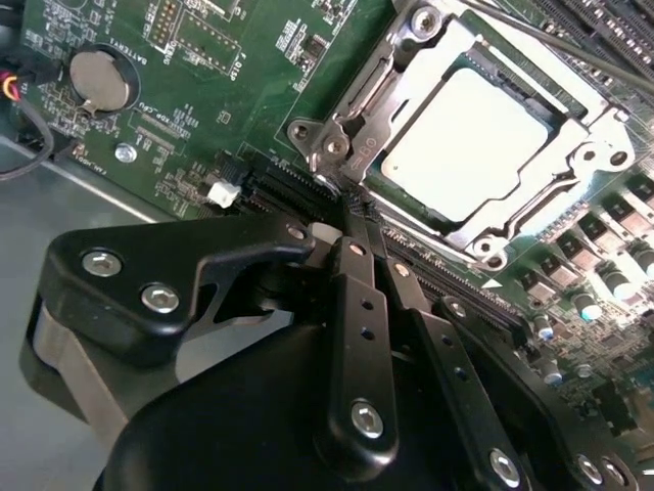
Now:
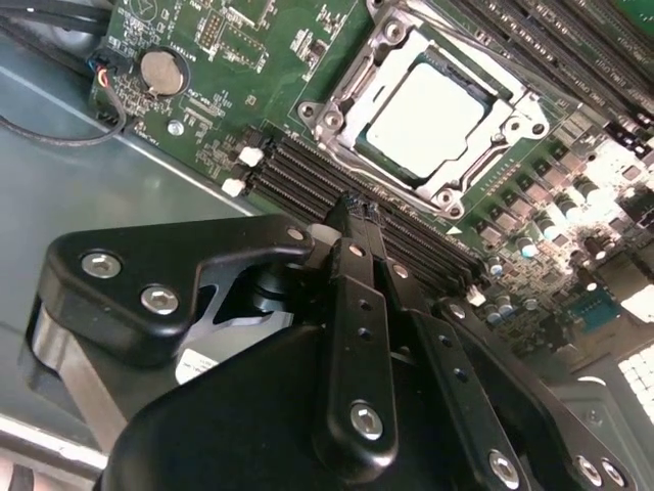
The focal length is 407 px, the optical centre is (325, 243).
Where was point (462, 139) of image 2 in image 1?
[513, 173]
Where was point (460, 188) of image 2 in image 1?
[505, 235]
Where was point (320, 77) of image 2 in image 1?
[318, 86]
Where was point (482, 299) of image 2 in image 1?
hidden
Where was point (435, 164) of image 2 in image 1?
[474, 204]
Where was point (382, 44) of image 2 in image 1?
[407, 41]
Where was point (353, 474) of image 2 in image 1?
on the gripper
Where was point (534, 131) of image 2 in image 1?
[613, 161]
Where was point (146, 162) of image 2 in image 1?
[87, 198]
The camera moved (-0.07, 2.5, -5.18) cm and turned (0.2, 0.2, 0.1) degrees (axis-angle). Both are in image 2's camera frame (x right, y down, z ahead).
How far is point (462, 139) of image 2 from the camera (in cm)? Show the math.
Match in image 1: (513, 173)
Lens distortion: small
Without the rotation = (513, 173) rotated by (-0.2, -0.2, -0.1) degrees = (511, 174)
Shift in x = 511 - 462 = 49 px
Pixels from centre = 511 - 325 = 186 px
Depth = (focal length * move right - pixels from centre * move ahead) / shift = (407 * (-0.07) - 186 * (-5.18)) / 49 = (-28.49 - (-963.48)) / 49 = 934.99 / 49 = 19.1 cm
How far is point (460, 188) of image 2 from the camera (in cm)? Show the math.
Match in image 1: (505, 235)
Lens distortion: small
Without the rotation = (505, 235) rotated by (-0.2, -0.2, -0.1) degrees = (503, 236)
Shift in y = 236 - 188 = 48 px
Pixels from centre = 236 - 243 = -7 px
Depth = (focal length * move down - pixels from centre * move ahead) / shift = (407 * 2.5 - (-7) * (-5.18)) / 48 = (1017.5 - 36.26) / 48 = 981.24 / 48 = 20.4 cm
